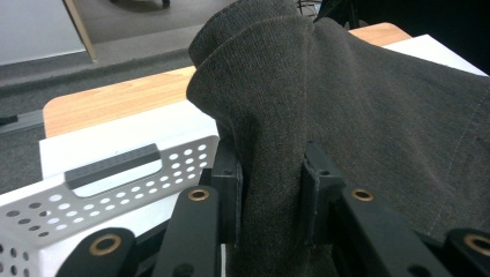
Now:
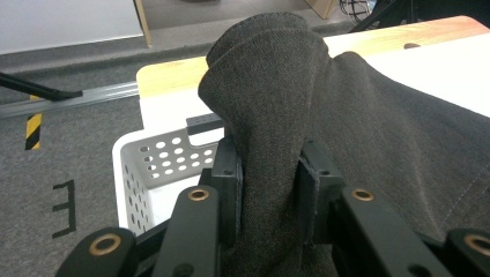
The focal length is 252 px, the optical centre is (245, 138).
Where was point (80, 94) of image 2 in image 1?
[14, 119]
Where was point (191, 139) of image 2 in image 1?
[77, 192]
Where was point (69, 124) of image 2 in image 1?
[3, 153]
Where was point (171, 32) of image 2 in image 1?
[118, 45]
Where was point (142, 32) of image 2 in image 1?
[84, 47]
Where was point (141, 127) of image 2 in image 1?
hidden
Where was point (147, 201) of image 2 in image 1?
[34, 266]
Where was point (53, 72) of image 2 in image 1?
out of view
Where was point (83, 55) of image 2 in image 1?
[17, 76]
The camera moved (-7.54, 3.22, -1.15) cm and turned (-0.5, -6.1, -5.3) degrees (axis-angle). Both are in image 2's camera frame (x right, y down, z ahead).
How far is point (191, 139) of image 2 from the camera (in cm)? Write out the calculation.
Match in image 1: (77, 192)
Lens distortion: small
Without the rotation = (77, 192) rotated by (0.5, 6.1, 5.3) degrees = (110, 173)
Shift in x = 110 − 191 = -81 px
Pixels from centre = 110 − 245 = -135 px
Depth = (focal length × move right − pixels from centre × move ahead) ÷ shift = (252 × (-7.54) − (-135) × (-1.15)) ÷ (-81) = (-1900.08 − 155.25) ÷ (-81) = -2055.33 ÷ (-81) = 25.4 cm
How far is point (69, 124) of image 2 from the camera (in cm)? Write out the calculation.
Match in image 1: (3, 153)
Lens distortion: small
Without the rotation = (3, 153) rotated by (0.5, 6.1, 5.3) degrees = (50, 130)
Shift in x = 50 − 69 = -19 px
Pixels from centre = 50 − 245 = -195 px
Depth = (focal length × move right − pixels from centre × move ahead) ÷ shift = (252 × (-7.54) − (-195) × (-1.15)) ÷ (-19) = (-1900.08 − 224.25) ÷ (-19) = -2124.33 ÷ (-19) = 111.8 cm
